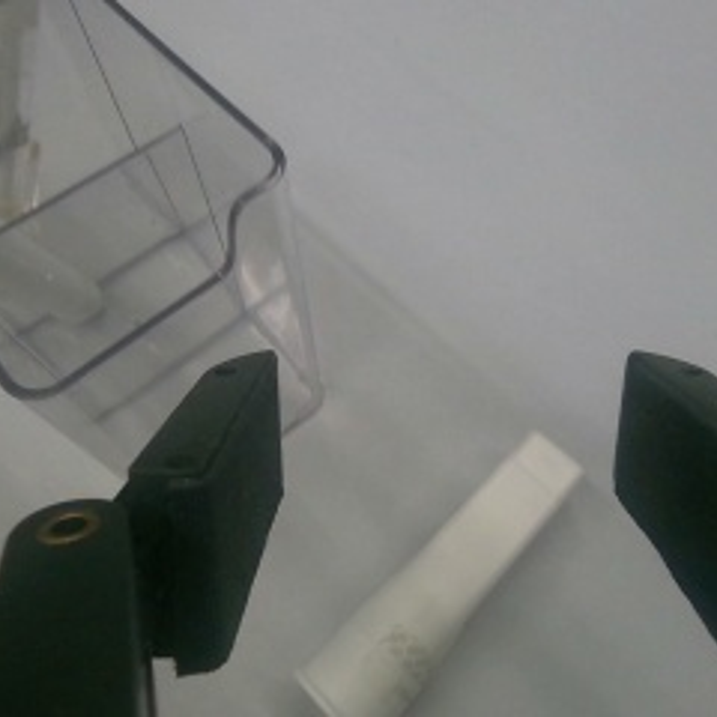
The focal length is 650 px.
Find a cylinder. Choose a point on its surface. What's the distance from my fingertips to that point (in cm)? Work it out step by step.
Where the fingertips would meet: at (433, 396), depth ≈ 11.2 cm
Cylinder: at (443, 590), depth ≈ 15.7 cm
Ahead = object depth - fingertip depth = 15.7 - 11.2 = 4.5 cm
Right of the fingertips ≈ 0.6 cm
Down from the fingertips ≈ 5.0 cm
Straight-line distance = √(ahead² + right² + down²) = √(4.5² + 0.6² + 5.0²) = 6.8 cm
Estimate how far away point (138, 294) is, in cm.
21.9
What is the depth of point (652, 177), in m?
0.247
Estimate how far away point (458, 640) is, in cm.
17.3
